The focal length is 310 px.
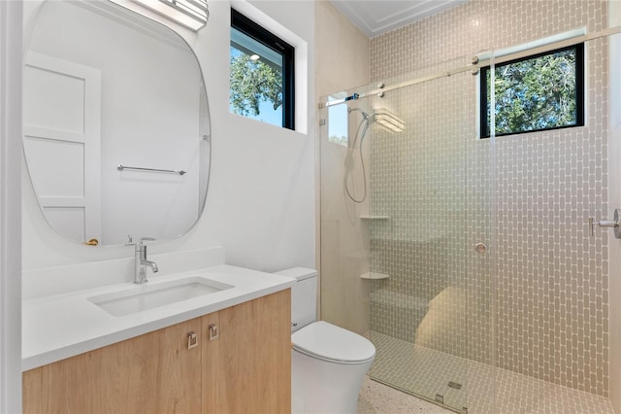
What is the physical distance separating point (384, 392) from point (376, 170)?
4.81ft

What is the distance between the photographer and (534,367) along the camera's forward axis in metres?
2.08

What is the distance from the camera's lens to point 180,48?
4.70ft

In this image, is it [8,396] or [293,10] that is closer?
[8,396]

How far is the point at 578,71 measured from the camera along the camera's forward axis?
2.03m

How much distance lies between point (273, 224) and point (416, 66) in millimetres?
1859

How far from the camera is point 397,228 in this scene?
217 cm

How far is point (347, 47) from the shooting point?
101 inches

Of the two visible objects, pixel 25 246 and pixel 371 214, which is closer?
pixel 25 246

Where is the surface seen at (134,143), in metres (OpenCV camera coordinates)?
(-0.74, -0.27, 1.29)

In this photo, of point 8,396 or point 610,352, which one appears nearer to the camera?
point 8,396

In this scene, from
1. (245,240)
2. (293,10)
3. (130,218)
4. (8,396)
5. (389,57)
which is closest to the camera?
(8,396)

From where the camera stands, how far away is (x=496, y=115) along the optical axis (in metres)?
2.32

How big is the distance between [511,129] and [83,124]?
101 inches

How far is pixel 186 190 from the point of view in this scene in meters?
1.45

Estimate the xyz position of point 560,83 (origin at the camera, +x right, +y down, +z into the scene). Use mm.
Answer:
(1705, -844, 2102)

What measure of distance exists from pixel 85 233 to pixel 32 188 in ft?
0.73

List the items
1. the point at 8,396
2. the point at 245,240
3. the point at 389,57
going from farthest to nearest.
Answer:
the point at 389,57
the point at 245,240
the point at 8,396

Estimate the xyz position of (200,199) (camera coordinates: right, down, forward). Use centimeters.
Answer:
(-54, -4, 150)

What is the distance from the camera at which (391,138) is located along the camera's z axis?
2168mm

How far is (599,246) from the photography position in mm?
1897

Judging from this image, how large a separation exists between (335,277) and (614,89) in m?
2.01

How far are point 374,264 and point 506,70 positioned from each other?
1.77 meters
